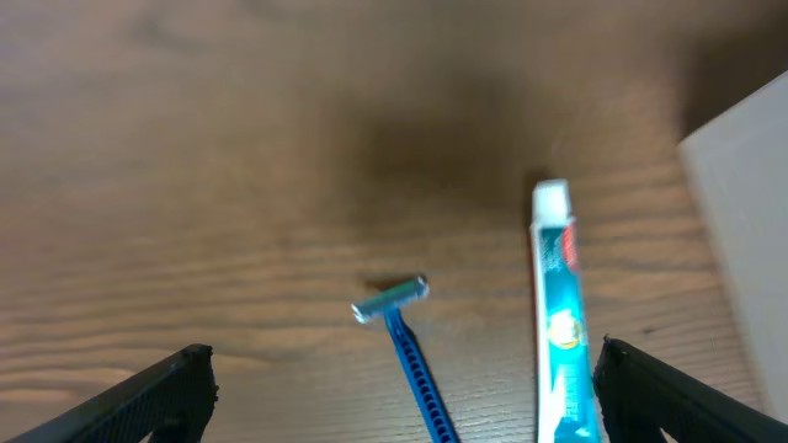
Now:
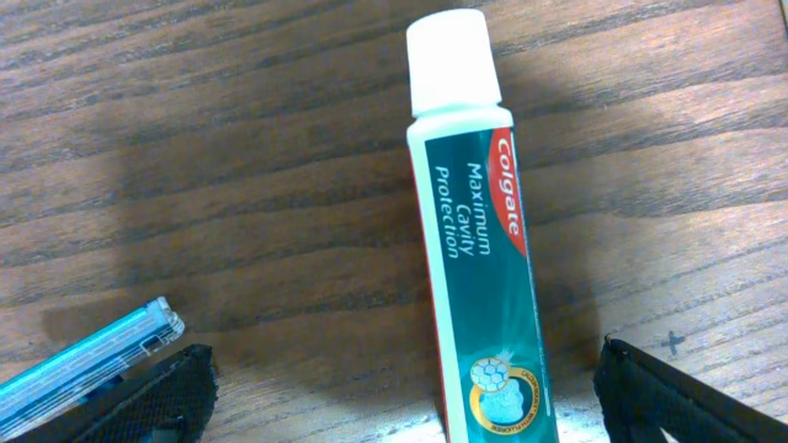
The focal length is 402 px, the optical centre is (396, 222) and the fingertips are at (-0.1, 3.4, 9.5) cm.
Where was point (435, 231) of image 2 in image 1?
[539, 262]
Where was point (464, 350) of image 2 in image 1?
[550, 306]
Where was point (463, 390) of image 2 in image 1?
[547, 325]
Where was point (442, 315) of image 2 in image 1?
[540, 293]
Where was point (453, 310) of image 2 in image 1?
[545, 291]
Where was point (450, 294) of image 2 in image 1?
[544, 285]
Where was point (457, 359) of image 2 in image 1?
[546, 311]
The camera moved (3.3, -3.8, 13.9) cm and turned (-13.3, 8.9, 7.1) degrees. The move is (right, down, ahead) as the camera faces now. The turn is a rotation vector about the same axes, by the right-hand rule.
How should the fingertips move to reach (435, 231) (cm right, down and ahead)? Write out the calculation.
Match in image 1: (539, 262)
Lens distortion: small
Corrected for the turn = (539, 262) rotated by (13.3, -8.9, -7.1) degrees = (471, 155)
Shift in y = 155 - 231 = -76 px
Pixels from centre = 155 - 222 = -67 px
Depth = (focal length * move down - pixels from centre * move ahead) / shift = (402 * (-3.8) - (-67) * 13.9) / (-76) = (-1527.6 - (-931.3)) / (-76) = -596.3 / (-76) = 7.8 cm
Right of the camera = (x - centre x) * depth / focal length = (435 - 396) * 7.8 / 402 = 0.8 cm
Down from the camera = (y - centre y) * depth / focal length = (231 - 222) * 7.8 / 402 = 0.2 cm
Offset = (right, down, depth) - fingertips = (0.8, 0.2, 7.8) - (-0.1, 3.4, 9.5) = (0.9, -3.2, -1.7) cm
Between the fingers? no
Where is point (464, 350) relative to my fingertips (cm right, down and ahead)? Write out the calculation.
Match in image 1: (550, 306)
Lens distortion: small
Corrected for the turn = (550, 306) rotated by (13.3, -8.9, -7.1) degrees = (483, 195)
Shift in y = 195 - 350 = -155 px
Pixels from centre = 195 - 222 = -27 px
Depth = (focal length * move down - pixels from centre * move ahead) / shift = (402 * (-3.8) - (-27) * 13.9) / (-155) = (-1527.6 - (-375.3)) / (-155) = -1152.3 / (-155) = 7.4 cm
Right of the camera = (x - centre x) * depth / focal length = (464 - 396) * 7.4 / 402 = 1.3 cm
Down from the camera = (y - centre y) * depth / focal length = (350 - 222) * 7.4 / 402 = 2.4 cm
Offset = (right, down, depth) - fingertips = (1.3, 2.4, 7.4) - (-0.1, 3.4, 9.5) = (1.4, -1.0, -2.1) cm
Between the fingers? maybe
